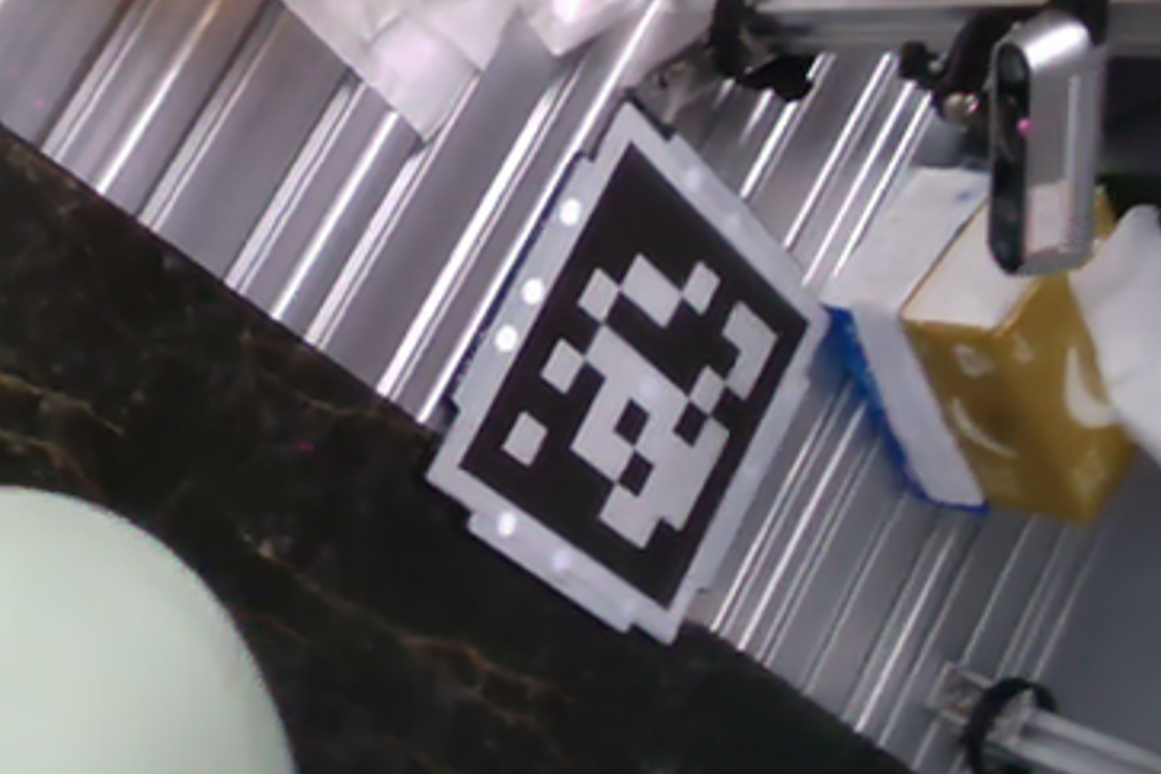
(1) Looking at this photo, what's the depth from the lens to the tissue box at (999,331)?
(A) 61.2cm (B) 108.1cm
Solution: (A) 61.2cm
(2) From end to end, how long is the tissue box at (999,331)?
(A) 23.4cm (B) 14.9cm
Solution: (B) 14.9cm
